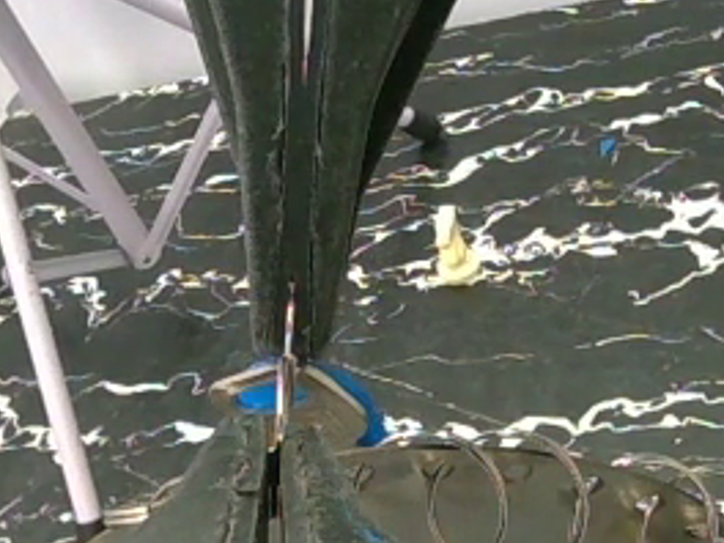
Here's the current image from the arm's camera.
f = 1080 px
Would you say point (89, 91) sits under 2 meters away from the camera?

yes

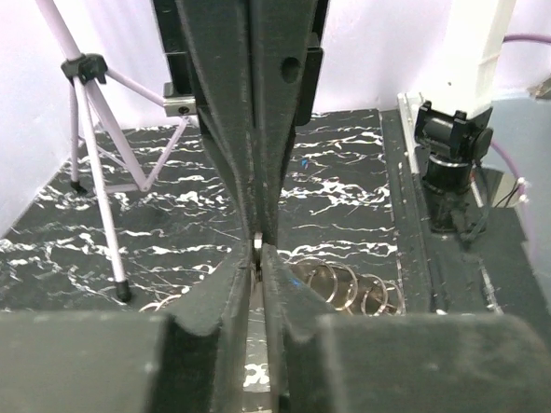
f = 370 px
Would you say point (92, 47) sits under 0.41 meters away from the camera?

no

